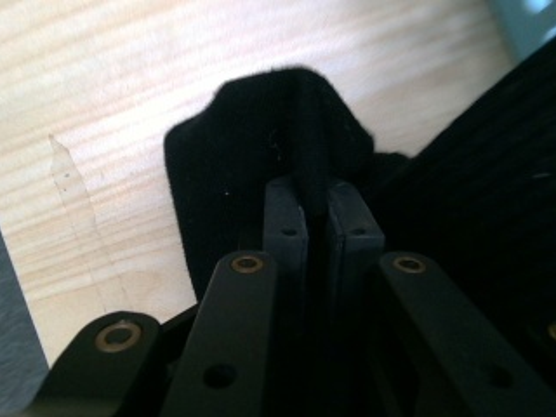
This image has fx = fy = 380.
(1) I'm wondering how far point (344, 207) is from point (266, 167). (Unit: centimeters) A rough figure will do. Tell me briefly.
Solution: It's about 3 centimeters.
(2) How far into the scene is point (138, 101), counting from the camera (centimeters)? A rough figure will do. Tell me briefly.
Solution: That's 14 centimeters.
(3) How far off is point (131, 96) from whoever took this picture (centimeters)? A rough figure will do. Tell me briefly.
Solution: 14 centimeters from the camera.
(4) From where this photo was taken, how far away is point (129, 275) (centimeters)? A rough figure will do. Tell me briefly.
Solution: Somewhere near 14 centimeters.
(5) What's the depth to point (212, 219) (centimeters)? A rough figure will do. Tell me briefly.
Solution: Maybe 12 centimeters.
